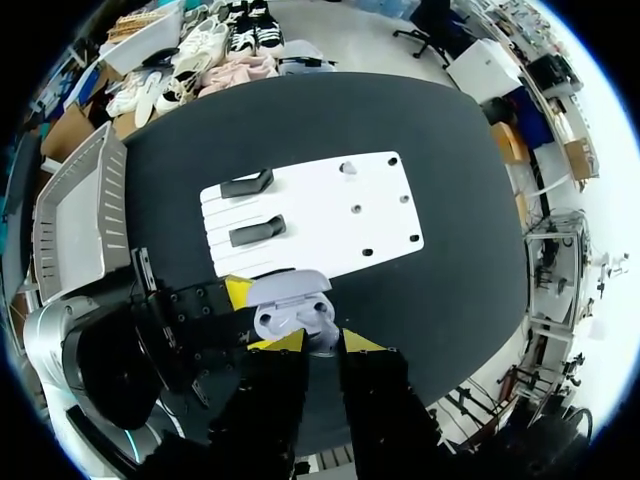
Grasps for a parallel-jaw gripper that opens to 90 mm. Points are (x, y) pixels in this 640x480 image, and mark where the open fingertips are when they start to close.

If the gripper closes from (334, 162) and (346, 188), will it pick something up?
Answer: Yes

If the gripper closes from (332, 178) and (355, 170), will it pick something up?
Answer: Yes

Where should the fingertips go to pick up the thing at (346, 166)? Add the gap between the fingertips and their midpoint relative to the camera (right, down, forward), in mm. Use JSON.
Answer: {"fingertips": [[326, 173], [362, 174]], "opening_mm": 50, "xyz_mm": [27, -104, 270]}

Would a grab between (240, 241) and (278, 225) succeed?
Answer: No

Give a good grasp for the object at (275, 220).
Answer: [[226, 246], [292, 220]]

